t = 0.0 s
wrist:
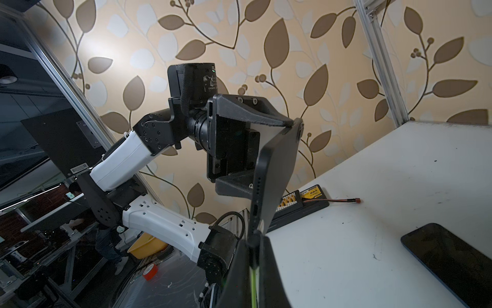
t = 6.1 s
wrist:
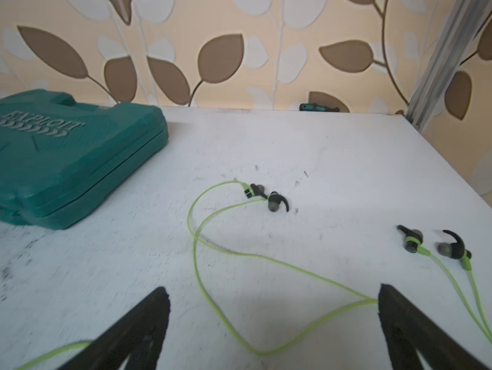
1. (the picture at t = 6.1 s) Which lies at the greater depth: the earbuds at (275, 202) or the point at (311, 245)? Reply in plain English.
Farther: the earbuds at (275, 202)
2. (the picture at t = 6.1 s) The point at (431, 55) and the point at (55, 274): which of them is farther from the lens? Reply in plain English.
The point at (431, 55) is more distant.
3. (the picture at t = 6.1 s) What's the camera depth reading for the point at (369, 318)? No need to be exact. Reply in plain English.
Somewhere near 0.16 m.
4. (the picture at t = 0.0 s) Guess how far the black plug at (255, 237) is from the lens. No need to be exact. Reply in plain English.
It's 0.09 m away.
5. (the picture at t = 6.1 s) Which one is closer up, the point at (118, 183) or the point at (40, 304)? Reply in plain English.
The point at (40, 304) is closer.
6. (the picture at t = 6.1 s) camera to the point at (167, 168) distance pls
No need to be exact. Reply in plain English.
Roughly 0.31 m.
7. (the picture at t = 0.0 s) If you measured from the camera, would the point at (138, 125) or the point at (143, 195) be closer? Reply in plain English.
The closer one is the point at (138, 125).
